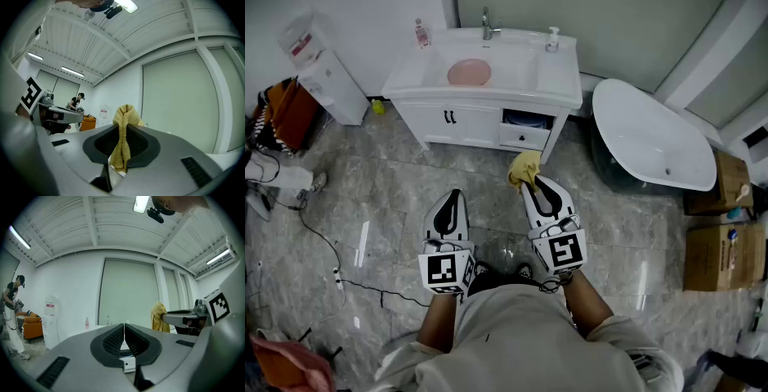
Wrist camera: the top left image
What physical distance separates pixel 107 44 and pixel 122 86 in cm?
143.0

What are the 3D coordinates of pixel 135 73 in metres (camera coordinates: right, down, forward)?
(0.354, -0.669, 1.599)

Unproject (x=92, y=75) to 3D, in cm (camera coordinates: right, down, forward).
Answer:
(-188.7, -127.2, 320.3)

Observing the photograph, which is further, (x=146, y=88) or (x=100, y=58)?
(x=100, y=58)

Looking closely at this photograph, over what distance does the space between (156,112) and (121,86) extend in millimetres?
1249

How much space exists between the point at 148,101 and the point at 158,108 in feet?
0.92

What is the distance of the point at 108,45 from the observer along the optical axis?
141.7 cm

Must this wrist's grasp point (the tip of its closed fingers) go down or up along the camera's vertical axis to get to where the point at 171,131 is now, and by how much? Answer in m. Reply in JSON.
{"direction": "down", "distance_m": 0.547}

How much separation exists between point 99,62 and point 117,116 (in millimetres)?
2700

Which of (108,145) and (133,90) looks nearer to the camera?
(108,145)

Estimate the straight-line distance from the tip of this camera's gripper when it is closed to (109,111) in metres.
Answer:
1.93

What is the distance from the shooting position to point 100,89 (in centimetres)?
316.0

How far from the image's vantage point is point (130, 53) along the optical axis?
1.59 m

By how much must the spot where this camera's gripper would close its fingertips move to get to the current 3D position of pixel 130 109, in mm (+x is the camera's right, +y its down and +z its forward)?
(23, -28, 8)

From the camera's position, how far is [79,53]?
1.63m

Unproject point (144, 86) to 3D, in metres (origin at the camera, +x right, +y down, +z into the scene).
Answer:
(0.563, -0.258, 1.435)

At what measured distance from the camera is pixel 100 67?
242.6 centimetres

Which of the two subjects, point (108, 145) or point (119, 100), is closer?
point (108, 145)

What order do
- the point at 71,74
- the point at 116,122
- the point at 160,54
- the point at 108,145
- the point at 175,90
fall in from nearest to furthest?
the point at 108,145 → the point at 116,122 → the point at 175,90 → the point at 160,54 → the point at 71,74

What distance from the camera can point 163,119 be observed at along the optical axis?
906 millimetres

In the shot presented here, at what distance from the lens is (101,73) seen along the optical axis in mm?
2914

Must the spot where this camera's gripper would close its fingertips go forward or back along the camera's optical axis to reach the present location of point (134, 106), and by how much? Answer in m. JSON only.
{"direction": "forward", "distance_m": 1.183}

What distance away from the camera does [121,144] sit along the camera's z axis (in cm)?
9.4

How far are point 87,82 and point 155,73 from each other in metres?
4.61

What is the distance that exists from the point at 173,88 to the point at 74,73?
492.7 centimetres

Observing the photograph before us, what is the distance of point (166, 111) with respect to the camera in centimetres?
91.8

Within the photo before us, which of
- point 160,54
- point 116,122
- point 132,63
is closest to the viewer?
point 116,122
